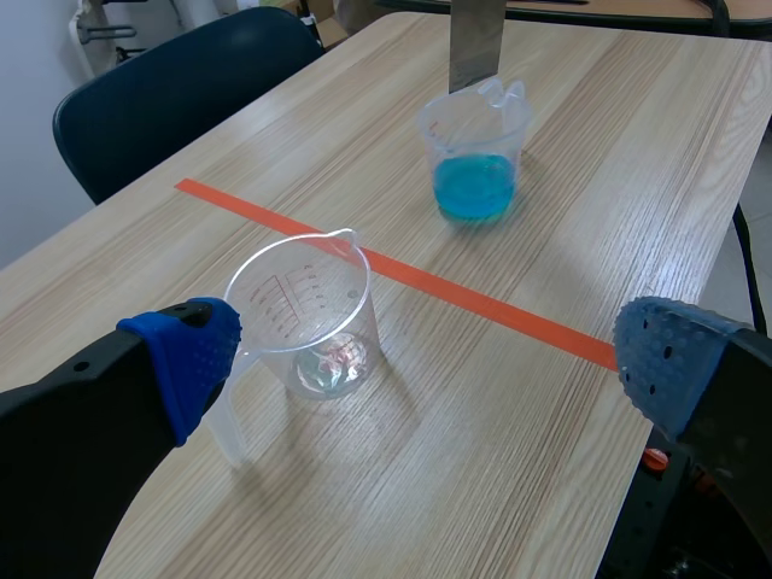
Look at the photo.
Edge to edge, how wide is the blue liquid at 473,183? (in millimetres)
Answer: Approximately 70 mm.
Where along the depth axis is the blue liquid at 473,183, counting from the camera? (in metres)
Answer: Approximately 0.400 m.
